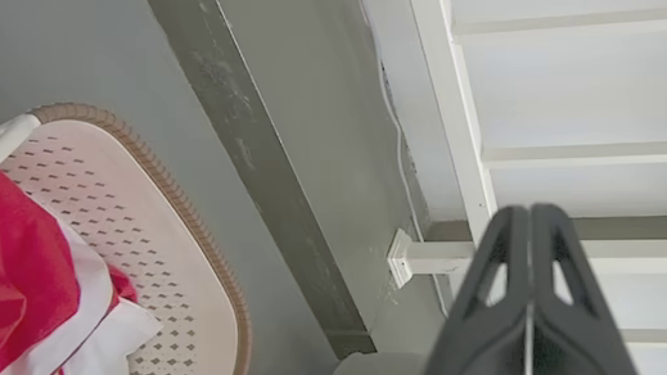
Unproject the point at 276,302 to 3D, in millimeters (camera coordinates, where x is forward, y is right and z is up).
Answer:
(865, -70, -149)

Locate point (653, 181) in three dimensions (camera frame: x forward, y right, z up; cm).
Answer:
(103.8, 56.9, 1.2)

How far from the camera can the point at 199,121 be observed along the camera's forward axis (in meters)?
0.749

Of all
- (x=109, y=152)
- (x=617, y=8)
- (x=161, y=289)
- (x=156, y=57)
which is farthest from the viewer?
(x=617, y=8)

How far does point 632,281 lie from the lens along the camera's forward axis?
111.3cm

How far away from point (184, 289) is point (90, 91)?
0.200 metres

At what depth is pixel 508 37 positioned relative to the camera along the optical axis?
0.707 metres

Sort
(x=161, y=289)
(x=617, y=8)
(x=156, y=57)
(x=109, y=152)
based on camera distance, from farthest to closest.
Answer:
(x=617, y=8) → (x=156, y=57) → (x=161, y=289) → (x=109, y=152)

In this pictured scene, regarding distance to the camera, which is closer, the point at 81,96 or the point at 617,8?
the point at 81,96

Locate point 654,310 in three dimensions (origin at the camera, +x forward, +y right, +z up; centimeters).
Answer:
(113.8, 62.7, -24.6)

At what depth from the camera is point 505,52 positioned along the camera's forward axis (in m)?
0.995

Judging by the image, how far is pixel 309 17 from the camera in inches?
32.41

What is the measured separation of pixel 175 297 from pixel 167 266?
36 millimetres

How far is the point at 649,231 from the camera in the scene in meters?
1.097

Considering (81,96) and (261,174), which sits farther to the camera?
(261,174)

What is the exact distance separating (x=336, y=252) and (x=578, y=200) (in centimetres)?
52.9

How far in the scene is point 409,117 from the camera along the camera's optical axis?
111.8 cm

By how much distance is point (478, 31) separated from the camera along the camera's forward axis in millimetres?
724

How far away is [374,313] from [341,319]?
0.056 meters

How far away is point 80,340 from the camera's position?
0.511 m

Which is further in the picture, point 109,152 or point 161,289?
point 161,289

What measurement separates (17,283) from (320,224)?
40.3 centimetres

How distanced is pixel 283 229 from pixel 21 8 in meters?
0.383
